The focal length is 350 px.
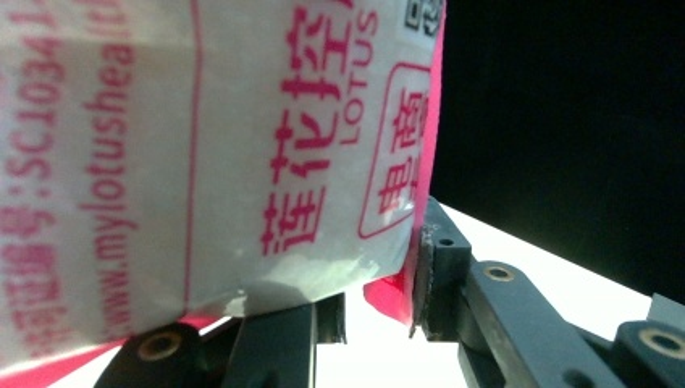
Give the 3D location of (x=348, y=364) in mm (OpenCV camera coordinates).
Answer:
(3, 86, 176)

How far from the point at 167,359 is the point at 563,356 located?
60mm

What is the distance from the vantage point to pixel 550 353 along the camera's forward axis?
0.172 feet

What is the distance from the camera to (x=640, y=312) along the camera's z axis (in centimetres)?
23.5

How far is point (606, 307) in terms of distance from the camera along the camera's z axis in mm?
236

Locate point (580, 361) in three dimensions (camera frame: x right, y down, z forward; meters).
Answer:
(0.035, 0.025, 0.051)

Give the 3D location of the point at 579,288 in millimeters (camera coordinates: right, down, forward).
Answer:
(171, 68, 252)

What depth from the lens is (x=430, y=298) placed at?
79 millimetres

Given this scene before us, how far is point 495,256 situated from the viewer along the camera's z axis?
27.7cm

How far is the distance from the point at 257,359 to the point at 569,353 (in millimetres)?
47

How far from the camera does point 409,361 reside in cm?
18.1

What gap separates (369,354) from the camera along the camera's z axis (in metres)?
0.183

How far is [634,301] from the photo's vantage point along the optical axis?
0.803 ft

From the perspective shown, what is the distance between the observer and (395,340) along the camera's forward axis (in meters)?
0.193

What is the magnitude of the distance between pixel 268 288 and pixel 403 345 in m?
0.153
